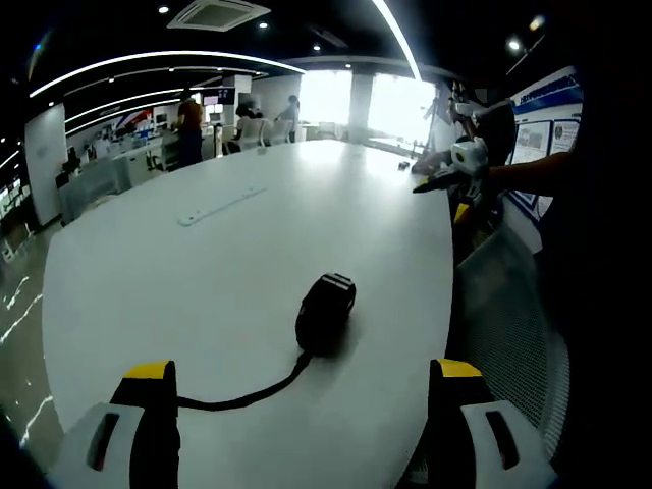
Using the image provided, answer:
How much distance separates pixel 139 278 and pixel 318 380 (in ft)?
1.19

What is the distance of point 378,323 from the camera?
0.29 m

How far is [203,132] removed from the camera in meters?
2.83

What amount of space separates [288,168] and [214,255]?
632 mm

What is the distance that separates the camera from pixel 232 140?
284.7cm

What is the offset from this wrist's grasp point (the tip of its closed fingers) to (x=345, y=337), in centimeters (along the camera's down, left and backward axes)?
(4.8, -3.9, -15.7)

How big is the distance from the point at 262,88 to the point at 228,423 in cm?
712.1

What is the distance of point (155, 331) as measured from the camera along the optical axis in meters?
0.24

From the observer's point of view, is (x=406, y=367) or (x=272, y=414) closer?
(x=272, y=414)

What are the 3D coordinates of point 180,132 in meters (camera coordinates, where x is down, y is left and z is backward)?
(-1.764, 1.878, -2.246)

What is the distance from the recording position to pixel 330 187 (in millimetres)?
718

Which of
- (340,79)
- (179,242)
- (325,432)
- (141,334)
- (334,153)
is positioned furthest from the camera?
(340,79)

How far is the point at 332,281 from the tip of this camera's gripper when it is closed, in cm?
12.5

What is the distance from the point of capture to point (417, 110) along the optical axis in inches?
136.11

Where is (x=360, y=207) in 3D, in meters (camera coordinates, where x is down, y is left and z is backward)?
(-0.146, -0.133, -0.604)

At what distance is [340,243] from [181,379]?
14.76 inches

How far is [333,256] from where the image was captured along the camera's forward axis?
410 mm

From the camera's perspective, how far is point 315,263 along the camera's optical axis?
1.280ft

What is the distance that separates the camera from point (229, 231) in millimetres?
451

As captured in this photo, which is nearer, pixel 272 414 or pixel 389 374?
pixel 272 414

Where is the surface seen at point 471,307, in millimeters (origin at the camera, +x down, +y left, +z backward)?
(90, -286, -311)

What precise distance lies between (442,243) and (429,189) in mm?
153

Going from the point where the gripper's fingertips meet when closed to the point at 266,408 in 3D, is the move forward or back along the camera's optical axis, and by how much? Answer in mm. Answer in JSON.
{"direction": "forward", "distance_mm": 74}

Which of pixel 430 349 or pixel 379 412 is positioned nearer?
pixel 379 412

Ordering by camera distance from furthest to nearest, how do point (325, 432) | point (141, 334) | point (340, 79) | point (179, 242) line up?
point (340, 79) > point (179, 242) > point (141, 334) > point (325, 432)

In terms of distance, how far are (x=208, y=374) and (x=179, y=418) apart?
0.07 metres

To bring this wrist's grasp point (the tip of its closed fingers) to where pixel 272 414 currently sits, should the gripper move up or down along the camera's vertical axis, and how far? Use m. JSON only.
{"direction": "down", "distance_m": 0.109}
